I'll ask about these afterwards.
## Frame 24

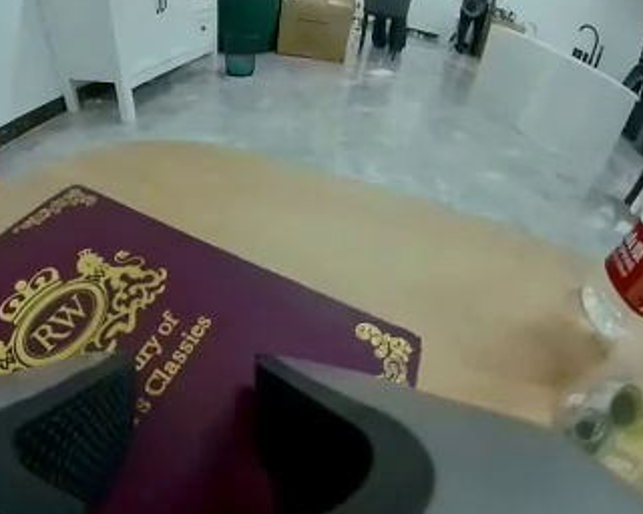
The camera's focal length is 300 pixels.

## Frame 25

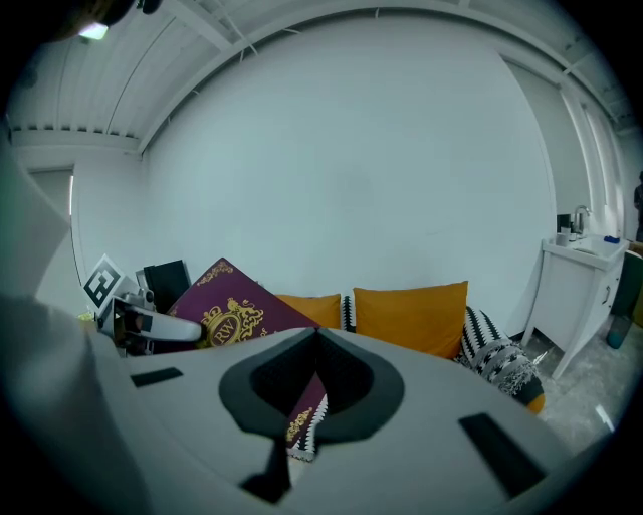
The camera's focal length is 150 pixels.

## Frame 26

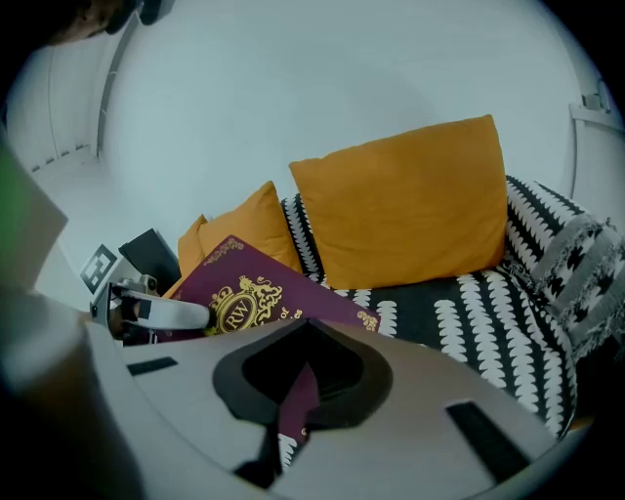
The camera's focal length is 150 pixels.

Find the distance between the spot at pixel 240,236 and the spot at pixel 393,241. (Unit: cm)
42 centimeters
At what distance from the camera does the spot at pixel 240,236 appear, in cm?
44 centimeters
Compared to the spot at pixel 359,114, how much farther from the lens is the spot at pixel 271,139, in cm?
10 centimeters
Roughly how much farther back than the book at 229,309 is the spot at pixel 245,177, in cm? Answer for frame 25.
69 centimeters
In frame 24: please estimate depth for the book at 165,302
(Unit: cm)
11 centimeters
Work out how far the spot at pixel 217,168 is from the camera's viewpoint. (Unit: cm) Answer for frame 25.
91 centimeters
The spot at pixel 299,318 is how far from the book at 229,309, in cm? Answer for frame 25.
9 centimeters
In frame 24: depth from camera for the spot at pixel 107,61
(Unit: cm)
89 centimeters
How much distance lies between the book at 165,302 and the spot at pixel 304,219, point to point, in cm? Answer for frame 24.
15 centimeters
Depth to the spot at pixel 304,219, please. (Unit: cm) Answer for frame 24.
25 centimeters
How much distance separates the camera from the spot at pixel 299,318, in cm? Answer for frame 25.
19 centimeters
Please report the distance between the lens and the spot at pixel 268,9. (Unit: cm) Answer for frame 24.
182 centimeters
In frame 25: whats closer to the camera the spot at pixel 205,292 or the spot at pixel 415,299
the spot at pixel 205,292
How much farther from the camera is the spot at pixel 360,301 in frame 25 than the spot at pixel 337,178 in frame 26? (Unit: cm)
36 centimeters
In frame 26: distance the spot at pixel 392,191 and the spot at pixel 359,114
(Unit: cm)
30 centimeters
